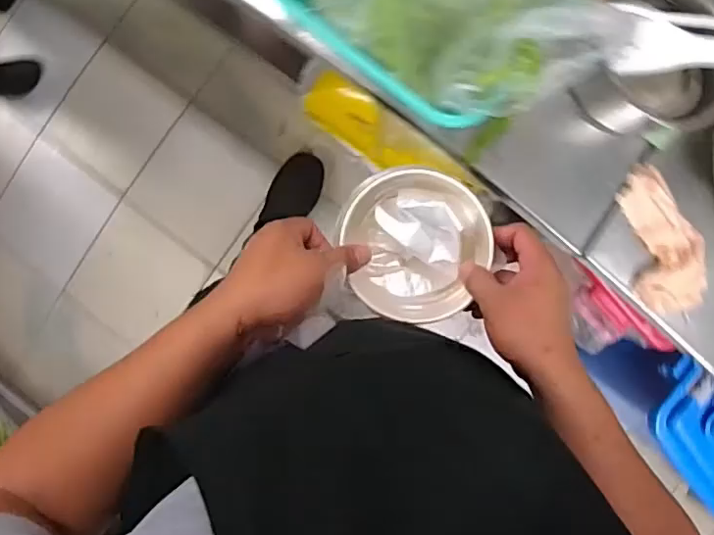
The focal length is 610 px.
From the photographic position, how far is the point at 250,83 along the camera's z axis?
1.434m

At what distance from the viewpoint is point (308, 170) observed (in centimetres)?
144.2

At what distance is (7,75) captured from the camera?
4.626ft

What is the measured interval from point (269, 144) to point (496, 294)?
3.438 feet

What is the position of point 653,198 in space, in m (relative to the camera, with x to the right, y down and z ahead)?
(0.347, -0.078, 0.643)

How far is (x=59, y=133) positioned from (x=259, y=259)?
4.174 ft

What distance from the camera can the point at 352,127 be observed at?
1.129m

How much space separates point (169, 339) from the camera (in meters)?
0.439

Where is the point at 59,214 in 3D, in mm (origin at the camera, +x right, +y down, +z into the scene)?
(-774, -134, 1434)

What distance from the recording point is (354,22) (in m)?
0.570

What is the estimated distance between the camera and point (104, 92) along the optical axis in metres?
1.449

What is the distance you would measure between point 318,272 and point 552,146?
370 mm

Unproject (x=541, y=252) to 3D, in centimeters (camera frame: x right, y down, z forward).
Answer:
(16.4, -1.3, 52.0)

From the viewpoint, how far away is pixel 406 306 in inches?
22.16

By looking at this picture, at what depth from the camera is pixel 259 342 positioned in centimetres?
49.4
